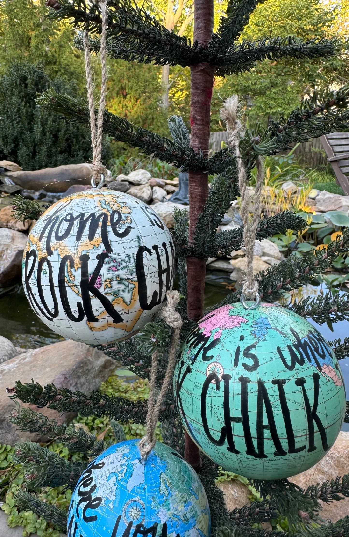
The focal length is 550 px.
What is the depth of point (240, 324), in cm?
24.6
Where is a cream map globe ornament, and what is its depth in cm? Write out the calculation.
Location: (98, 266)
Endpoints: (53, 329), (142, 202)
Span in the image = √((142 - 53)² + (329 - 202)²) = 155 px
Real span ≈ 7.6 cm
Distance = focal length × real span / span in the image = 550 × 7.6 / 155 = 27.0 cm
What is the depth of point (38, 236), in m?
0.275
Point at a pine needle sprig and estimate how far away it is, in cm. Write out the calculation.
Location: (123, 131)
Endpoints: (39, 95), (205, 166)
Span in the image = √((205 - 39)² + (166 - 95)²) = 181 px
Real span ≈ 9.6 cm
Distance = focal length × real span / span in the image = 550 × 9.6 / 181 = 29.2 cm
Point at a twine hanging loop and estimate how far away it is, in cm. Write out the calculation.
Location: (246, 198)
Endpoints: (235, 95), (255, 306)
Span in the image = √((255 - 235)² + (306 - 95)²) = 212 px
Real span ≈ 9.3 cm
Distance = focal length × real span / span in the image = 550 × 9.3 / 212 = 24.1 cm
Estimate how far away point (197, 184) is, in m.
0.323
